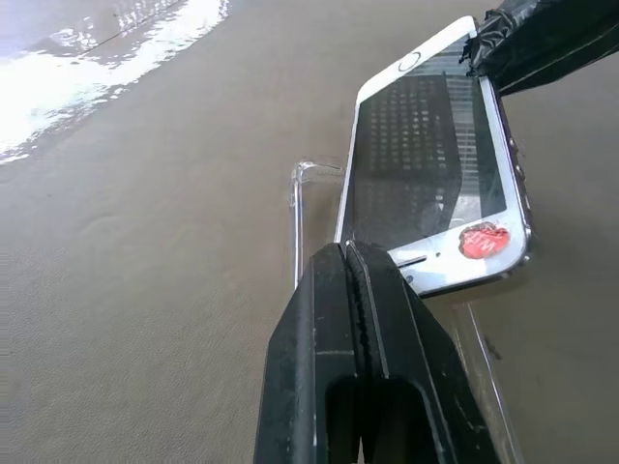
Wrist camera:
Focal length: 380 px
Prompt: What is the direct line distance between the red sticker seen at 482,241 and the phone seen at 432,192?
Response: I get 27 millimeters.

Prompt: Which one's nearer, the red sticker or the phone?
Response: The red sticker, I think.

Prompt: How wide does the red sticker measure?
Response: Just about 11 millimeters.

